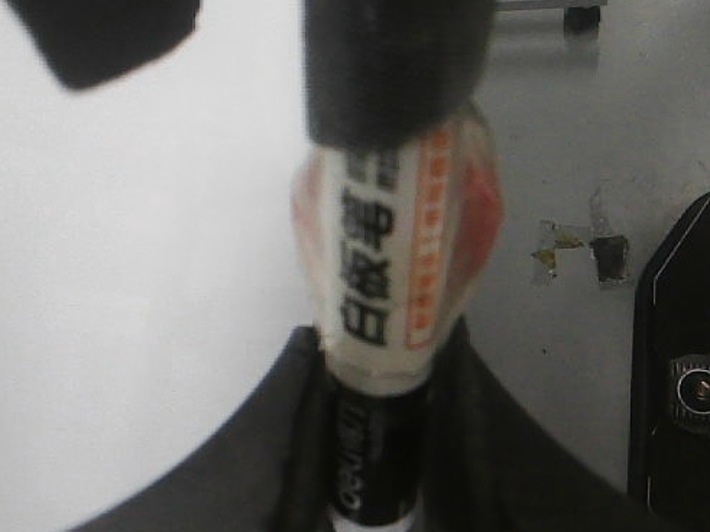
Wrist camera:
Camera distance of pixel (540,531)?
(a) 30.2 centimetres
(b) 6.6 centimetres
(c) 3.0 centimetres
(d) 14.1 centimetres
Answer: b
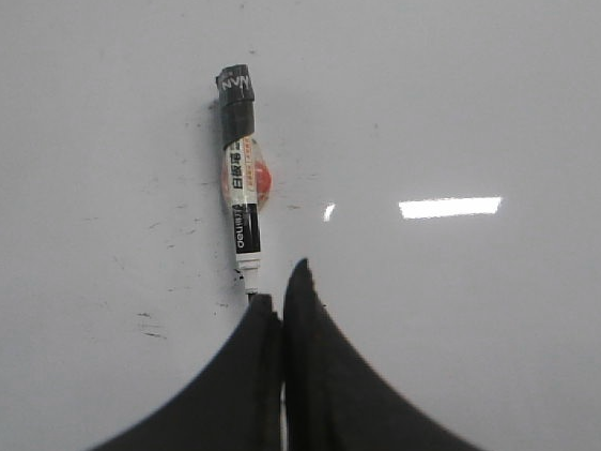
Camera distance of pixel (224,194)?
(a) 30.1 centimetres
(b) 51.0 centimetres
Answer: a
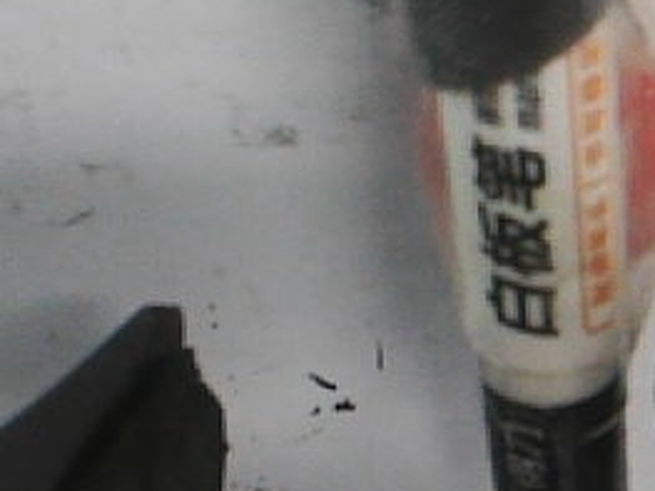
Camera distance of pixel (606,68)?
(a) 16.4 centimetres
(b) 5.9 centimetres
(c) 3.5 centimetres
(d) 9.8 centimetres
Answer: d
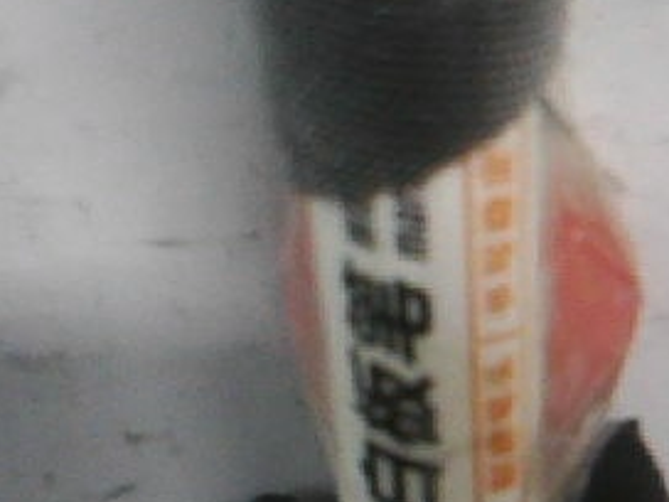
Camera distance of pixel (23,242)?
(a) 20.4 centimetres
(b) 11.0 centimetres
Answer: b
